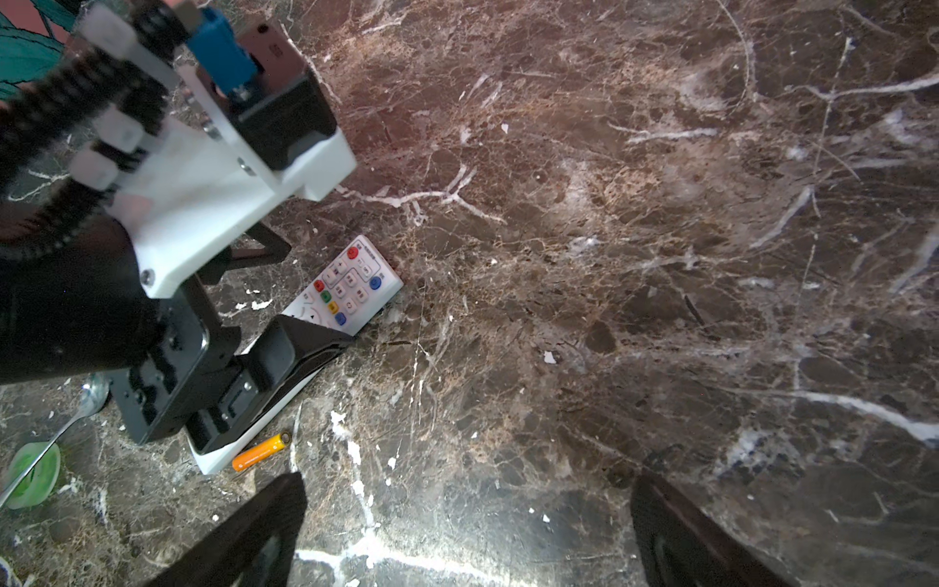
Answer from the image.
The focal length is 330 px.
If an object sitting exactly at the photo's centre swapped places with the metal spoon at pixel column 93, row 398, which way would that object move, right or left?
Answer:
Left.
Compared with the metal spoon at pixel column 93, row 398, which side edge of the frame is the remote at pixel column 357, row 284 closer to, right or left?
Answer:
Right.
